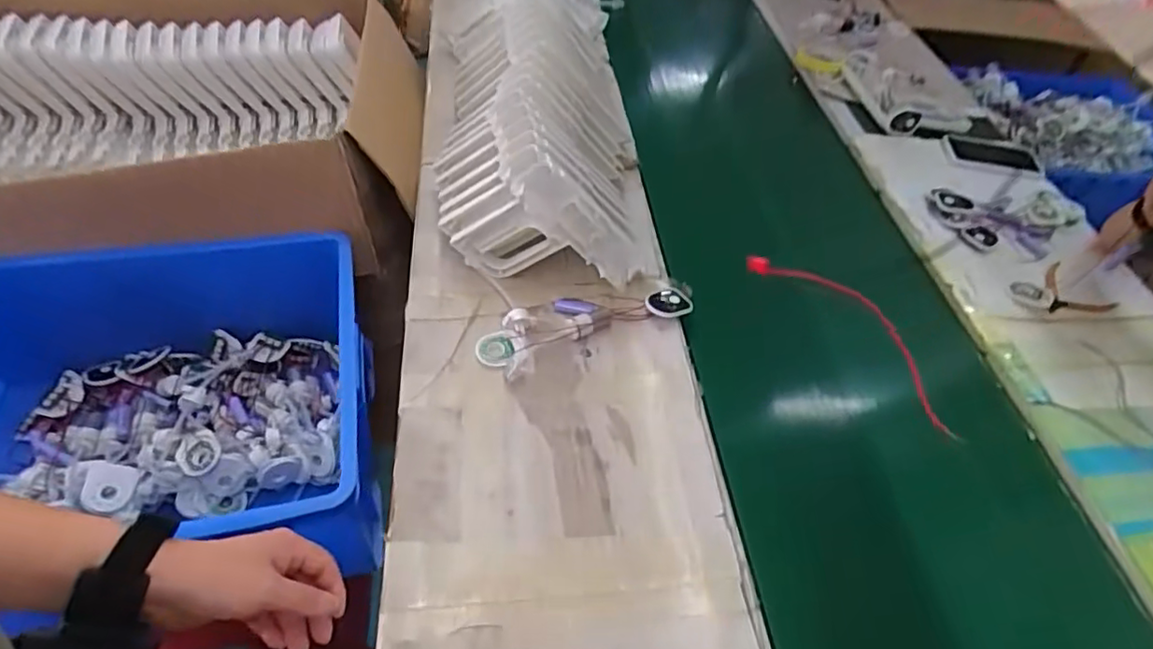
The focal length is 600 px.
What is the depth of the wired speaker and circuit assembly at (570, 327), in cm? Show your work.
Edges: (474, 356), (673, 285)
True size ≈ 26.6 cm
Size in the image = √((673 − 474)² + (356 − 285)²) = 211 px
Depth = focal length × true size ÷ size in the image = 600 × 26.6 ÷ 211 = 75.6 cm
